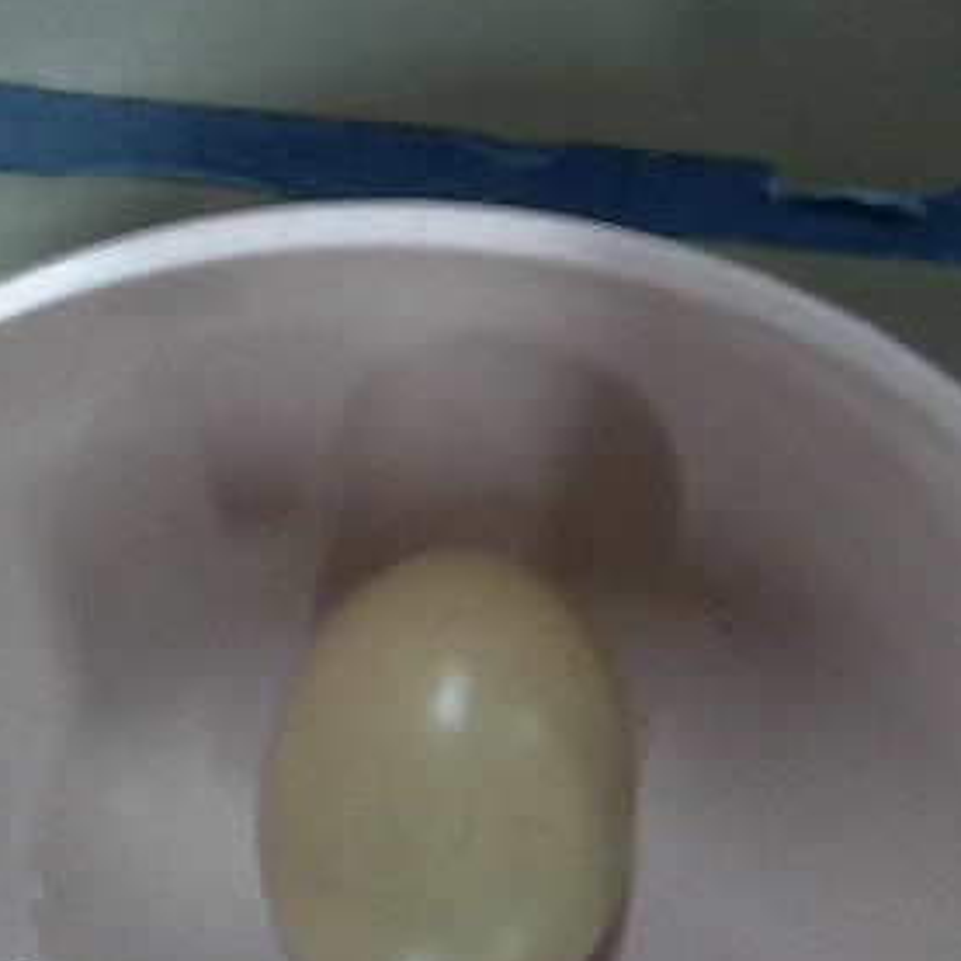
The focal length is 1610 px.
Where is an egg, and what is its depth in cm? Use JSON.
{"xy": [445, 806], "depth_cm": 16.8}
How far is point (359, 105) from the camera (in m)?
0.187
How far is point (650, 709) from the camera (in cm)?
19.6
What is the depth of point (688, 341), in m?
0.166
